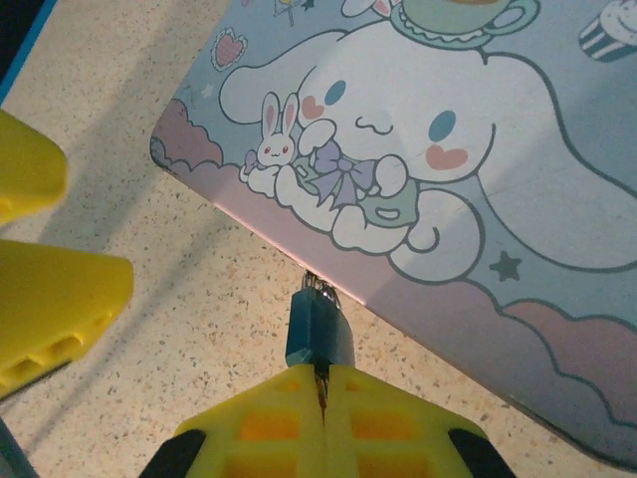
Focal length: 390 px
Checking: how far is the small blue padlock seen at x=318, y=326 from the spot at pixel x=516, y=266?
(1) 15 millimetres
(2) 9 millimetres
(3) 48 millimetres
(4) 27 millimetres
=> 3
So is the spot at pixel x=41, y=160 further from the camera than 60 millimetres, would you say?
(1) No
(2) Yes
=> 2
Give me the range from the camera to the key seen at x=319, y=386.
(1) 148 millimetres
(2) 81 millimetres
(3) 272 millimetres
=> 2
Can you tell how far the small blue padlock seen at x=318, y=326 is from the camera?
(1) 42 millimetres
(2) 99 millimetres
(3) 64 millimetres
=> 2
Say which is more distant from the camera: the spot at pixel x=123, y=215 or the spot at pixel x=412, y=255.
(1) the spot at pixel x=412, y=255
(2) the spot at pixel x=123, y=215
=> 2
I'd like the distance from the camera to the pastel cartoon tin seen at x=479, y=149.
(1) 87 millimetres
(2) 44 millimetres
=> 1
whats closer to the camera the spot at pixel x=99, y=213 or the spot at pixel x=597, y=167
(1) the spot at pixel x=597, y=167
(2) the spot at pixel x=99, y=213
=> 1
